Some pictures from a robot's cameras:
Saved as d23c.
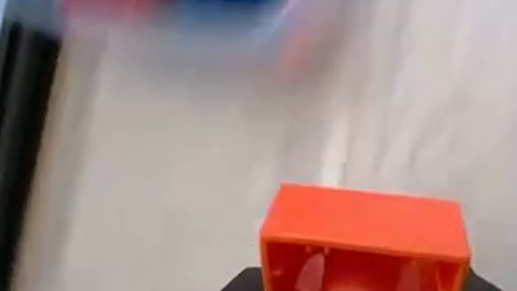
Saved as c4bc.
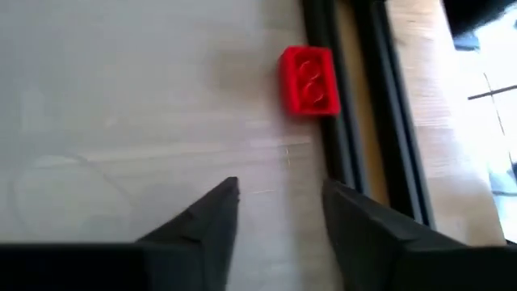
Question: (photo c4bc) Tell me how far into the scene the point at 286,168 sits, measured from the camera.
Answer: 18.7 cm

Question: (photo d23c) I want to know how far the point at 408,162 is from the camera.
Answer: 23.2 cm

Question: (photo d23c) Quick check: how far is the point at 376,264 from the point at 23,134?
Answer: 23.1 cm

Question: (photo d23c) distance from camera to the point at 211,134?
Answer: 25.8 cm

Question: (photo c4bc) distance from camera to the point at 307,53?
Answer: 18.5 cm

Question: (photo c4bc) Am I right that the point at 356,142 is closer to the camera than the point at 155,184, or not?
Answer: no

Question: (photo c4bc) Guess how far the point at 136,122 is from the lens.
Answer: 16.1 cm

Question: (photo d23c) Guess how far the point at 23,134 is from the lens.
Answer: 27.6 cm

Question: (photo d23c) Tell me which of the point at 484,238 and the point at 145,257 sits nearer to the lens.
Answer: the point at 484,238

